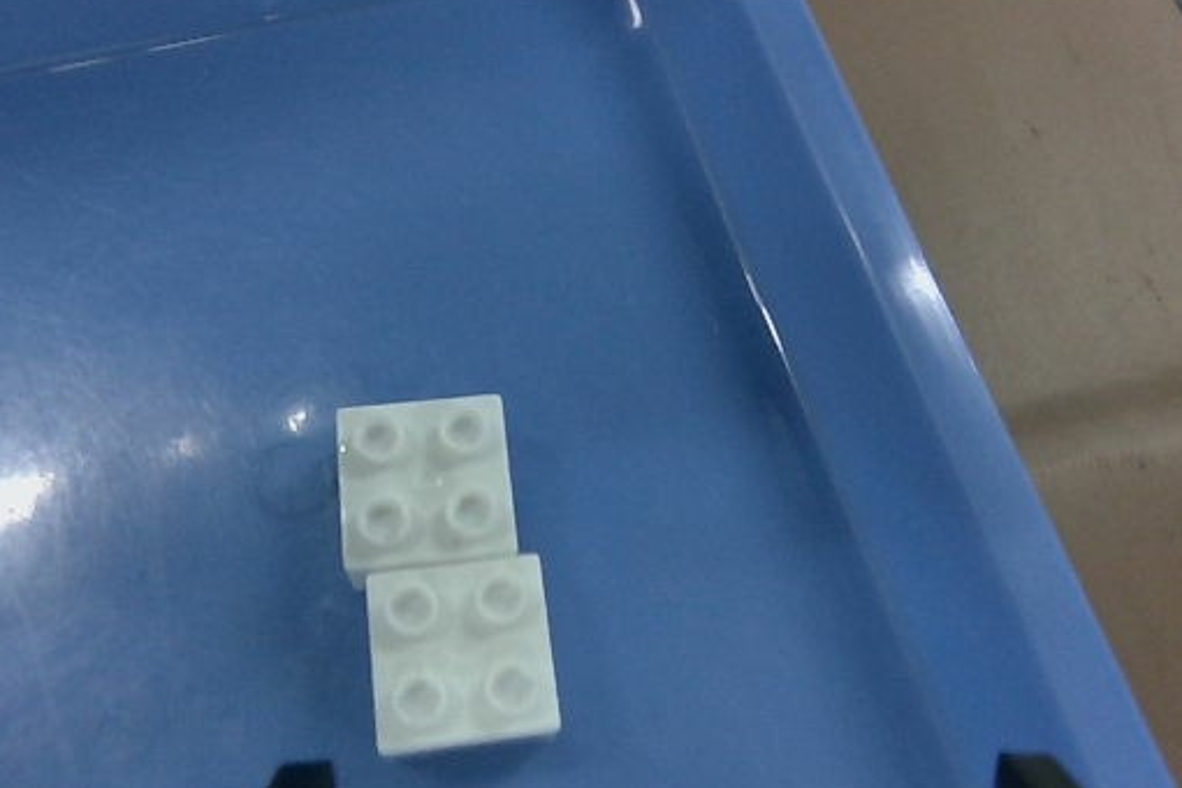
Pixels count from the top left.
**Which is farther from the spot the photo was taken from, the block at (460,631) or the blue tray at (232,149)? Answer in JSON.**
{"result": "blue tray"}

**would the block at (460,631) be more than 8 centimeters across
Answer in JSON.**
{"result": false}

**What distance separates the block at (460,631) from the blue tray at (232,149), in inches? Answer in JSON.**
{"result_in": 5.0}

